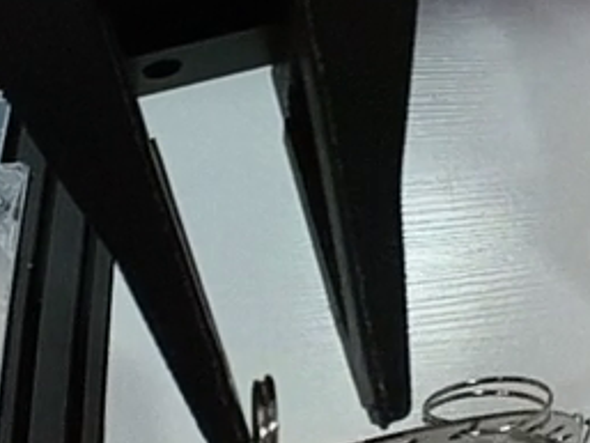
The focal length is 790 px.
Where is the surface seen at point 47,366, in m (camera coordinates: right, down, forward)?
(-0.132, 0.080, 0.406)

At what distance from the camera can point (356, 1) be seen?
99 mm

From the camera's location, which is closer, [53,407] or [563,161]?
[53,407]

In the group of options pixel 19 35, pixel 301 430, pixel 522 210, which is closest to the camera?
pixel 19 35

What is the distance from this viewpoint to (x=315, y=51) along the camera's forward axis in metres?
0.100

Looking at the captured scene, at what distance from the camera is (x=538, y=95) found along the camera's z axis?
476 millimetres

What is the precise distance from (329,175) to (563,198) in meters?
0.369

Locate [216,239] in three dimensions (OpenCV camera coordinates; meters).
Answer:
(-0.044, 0.010, 0.440)

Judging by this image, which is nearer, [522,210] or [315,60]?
[315,60]

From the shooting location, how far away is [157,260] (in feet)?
0.339

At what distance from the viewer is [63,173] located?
0.099 meters

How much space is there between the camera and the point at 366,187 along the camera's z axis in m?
0.104

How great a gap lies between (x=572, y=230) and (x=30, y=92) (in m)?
0.386

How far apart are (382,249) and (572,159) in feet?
1.254

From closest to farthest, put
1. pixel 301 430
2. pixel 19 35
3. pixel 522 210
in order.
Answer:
pixel 19 35, pixel 301 430, pixel 522 210

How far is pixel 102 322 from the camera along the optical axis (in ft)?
1.370

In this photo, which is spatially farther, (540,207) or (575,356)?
(540,207)

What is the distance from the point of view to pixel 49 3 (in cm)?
9.3

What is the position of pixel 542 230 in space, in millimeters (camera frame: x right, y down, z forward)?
(140, 8, 432)

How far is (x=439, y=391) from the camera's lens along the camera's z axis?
0.391 metres

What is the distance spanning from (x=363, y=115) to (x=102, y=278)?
1.150 feet

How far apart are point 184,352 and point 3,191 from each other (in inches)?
15.31
